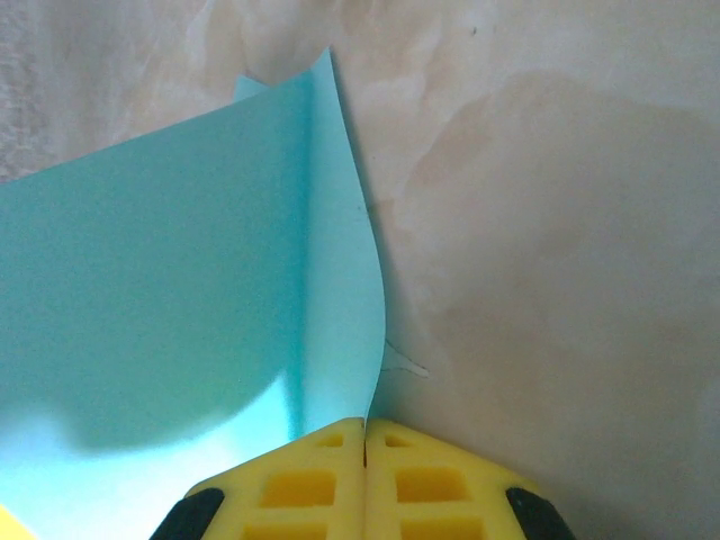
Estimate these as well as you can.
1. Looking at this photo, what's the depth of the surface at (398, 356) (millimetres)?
87 mm
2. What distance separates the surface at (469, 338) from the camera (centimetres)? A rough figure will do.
8 cm
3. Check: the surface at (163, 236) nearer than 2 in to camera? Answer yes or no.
No
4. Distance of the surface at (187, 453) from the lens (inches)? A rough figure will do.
4 in
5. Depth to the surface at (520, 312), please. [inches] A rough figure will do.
3 in
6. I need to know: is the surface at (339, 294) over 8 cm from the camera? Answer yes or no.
Yes
